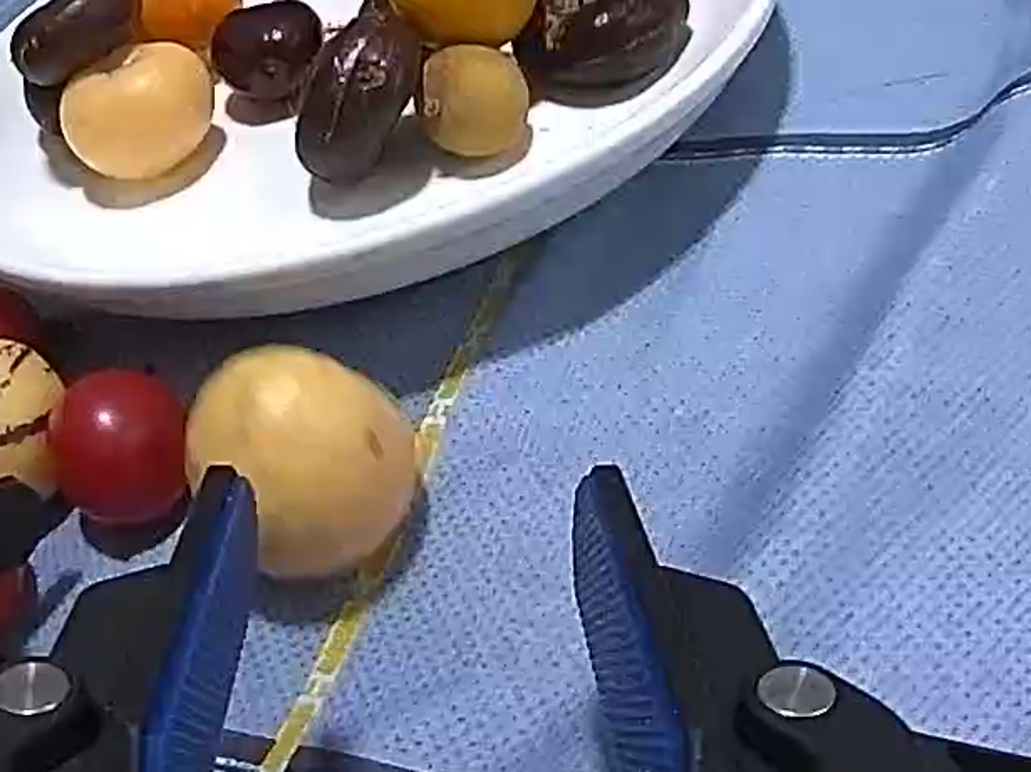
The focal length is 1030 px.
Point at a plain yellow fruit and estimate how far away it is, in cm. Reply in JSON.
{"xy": [312, 436], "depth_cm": 16.4}
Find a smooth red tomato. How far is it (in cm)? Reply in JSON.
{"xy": [118, 436], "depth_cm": 19.2}
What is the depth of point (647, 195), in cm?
23.9
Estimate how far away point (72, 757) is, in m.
0.07
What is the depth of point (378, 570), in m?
0.18
